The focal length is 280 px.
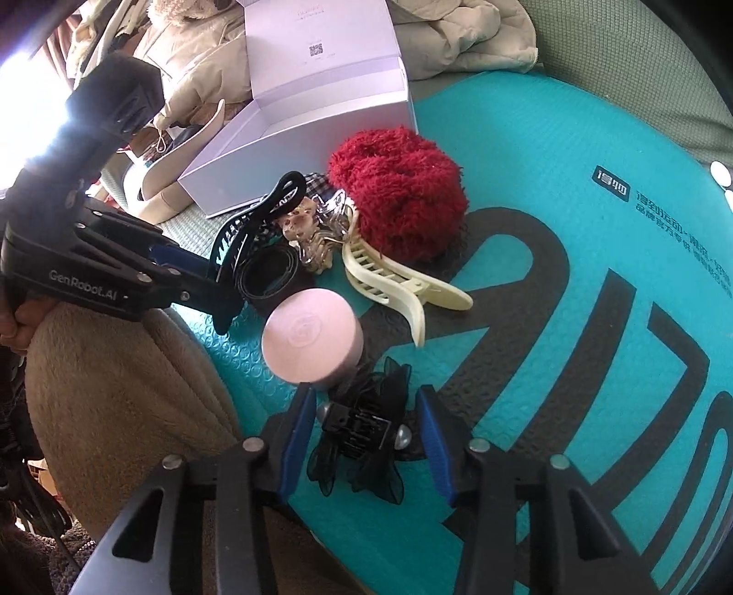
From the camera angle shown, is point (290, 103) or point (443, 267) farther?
point (290, 103)

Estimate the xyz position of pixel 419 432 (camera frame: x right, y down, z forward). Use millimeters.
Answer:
(24, 56, 120)

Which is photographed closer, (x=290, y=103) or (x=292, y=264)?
(x=292, y=264)

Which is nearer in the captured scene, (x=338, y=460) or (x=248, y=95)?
(x=338, y=460)

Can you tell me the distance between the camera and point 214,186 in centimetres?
21.6

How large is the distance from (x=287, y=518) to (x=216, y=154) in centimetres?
34.7

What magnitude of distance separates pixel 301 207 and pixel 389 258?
5.8 cm

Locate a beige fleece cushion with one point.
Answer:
(119, 412)

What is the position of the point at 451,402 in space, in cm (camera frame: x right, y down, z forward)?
(4.0, 4.3, 12.3)

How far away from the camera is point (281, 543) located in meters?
0.104

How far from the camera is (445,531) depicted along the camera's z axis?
95 mm

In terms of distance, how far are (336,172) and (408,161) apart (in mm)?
48

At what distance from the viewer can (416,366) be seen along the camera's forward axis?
0.444 feet

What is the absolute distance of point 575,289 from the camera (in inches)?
5.10

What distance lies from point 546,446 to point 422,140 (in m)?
0.188

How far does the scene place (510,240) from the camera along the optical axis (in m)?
0.154

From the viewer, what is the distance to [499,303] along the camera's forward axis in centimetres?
13.9

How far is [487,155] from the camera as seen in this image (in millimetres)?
196

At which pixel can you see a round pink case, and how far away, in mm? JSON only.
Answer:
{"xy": [310, 338], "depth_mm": 130}

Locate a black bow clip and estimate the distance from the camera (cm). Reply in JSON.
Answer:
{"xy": [361, 440], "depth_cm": 11.1}
